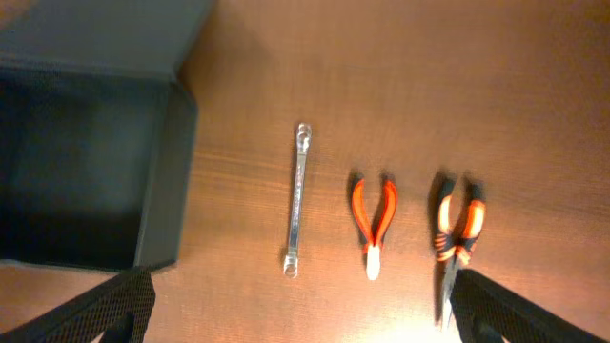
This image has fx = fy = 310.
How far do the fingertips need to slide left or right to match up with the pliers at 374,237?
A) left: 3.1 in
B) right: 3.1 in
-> B
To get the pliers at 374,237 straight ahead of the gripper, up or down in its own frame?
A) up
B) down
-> B
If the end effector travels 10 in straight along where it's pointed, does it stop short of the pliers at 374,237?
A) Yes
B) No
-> B
